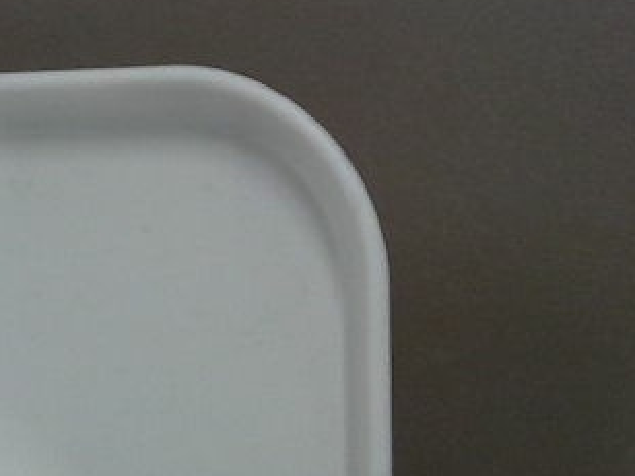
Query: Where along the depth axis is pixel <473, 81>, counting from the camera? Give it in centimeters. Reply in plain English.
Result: The distance between the camera and pixel <473, 81> comes out to 19.5 cm.
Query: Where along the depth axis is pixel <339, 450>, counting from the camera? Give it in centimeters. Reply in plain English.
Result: The distance between the camera and pixel <339, 450> comes out to 18.2 cm.
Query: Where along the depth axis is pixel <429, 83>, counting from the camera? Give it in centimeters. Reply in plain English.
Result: The distance between the camera and pixel <429, 83> comes out to 19.6 cm.
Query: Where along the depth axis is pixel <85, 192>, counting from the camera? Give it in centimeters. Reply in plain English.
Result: The distance between the camera and pixel <85, 192> comes out to 18.5 cm.
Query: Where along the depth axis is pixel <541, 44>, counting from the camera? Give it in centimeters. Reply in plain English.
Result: The distance between the camera and pixel <541, 44> comes out to 19.3 cm.
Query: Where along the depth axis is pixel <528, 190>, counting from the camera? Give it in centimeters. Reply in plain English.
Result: The distance between the camera and pixel <528, 190> comes out to 19.5 cm.
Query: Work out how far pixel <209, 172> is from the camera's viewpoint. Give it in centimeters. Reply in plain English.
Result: From where the picture was taken, pixel <209, 172> is about 18.3 cm away.
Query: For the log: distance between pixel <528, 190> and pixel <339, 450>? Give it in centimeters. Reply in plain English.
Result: The actual distance between pixel <528, 190> and pixel <339, 450> is close to 6.4 cm.
